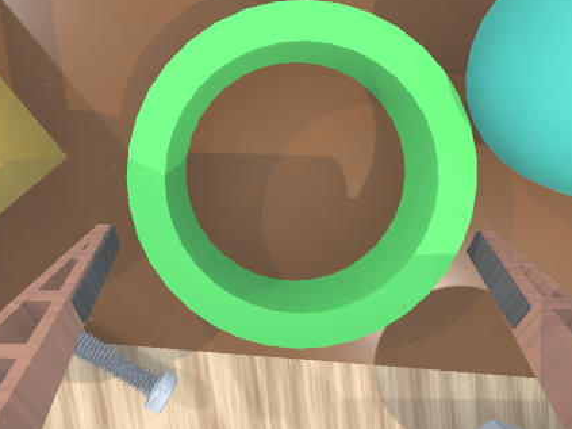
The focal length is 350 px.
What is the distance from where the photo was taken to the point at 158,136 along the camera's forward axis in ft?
0.30

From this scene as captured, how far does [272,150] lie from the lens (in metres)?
0.12

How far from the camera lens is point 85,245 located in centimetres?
9.5

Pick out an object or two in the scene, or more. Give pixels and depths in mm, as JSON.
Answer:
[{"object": "bolt", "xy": [127, 371], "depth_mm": 122}]

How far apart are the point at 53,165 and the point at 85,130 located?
0.053ft

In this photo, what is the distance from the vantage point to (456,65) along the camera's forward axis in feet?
0.38

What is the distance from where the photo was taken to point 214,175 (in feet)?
0.39

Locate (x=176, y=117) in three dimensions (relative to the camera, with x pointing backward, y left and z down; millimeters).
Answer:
(-90, 30, -27)

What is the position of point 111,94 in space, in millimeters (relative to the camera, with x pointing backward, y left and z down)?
(-111, 60, -41)

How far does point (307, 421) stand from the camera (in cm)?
13.8

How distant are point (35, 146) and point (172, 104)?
0.05m

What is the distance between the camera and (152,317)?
127 millimetres

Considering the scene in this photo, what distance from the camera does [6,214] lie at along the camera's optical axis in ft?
0.38

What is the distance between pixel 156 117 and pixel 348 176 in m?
0.07
